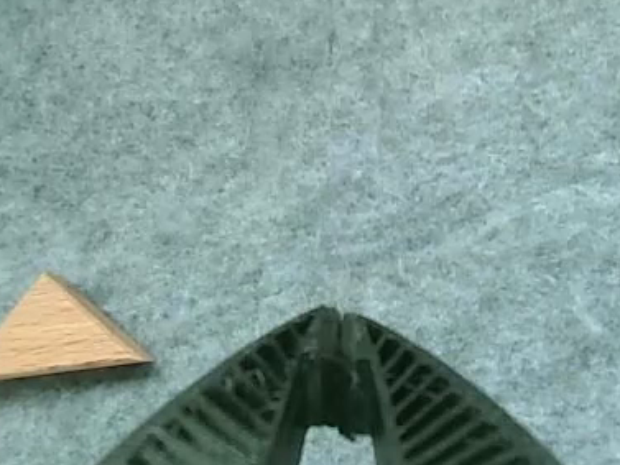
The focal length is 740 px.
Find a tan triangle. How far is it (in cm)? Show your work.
Pixel: (53, 332)
Opposite edges: (42, 275), (53, 373)
Apparent size = sqrt((53 - 42)**2 + (373 - 275)**2) = 99 px
Real size ~ 2.4 cm
Depth = focal length * real size / apparent size = 740 * 2.4 / 99 = 17.9 cm
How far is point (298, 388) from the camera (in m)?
0.11
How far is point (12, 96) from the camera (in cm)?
20.8
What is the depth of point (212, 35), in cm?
20.4
